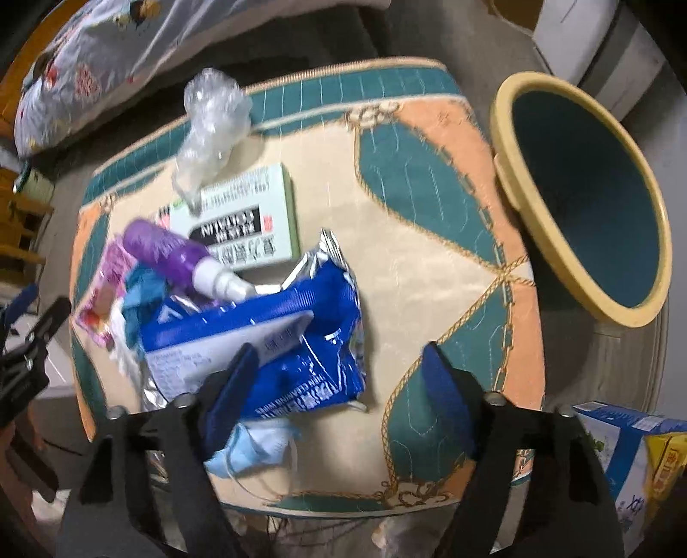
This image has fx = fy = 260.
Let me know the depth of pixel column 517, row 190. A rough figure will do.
Pixel column 517, row 190 lies at roughly 14 cm from the camera.
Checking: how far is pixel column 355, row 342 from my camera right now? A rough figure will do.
Along the camera's viewing axis, pixel column 355, row 342 is 14 cm out.
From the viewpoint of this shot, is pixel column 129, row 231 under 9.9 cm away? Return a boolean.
false
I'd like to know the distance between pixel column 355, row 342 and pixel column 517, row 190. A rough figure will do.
The real-world distance between pixel column 355, row 342 and pixel column 517, row 190 is approximately 14 cm.
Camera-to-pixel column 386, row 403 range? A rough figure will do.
Measured from the camera, pixel column 386, row 403 is 15 cm away.
